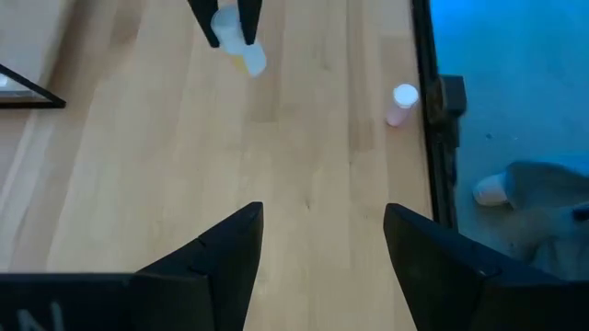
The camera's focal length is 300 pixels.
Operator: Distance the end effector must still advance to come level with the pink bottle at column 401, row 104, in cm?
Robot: I'd say 23.9cm.
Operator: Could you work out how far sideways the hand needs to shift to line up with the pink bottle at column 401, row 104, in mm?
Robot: About 105mm to the right, I think.
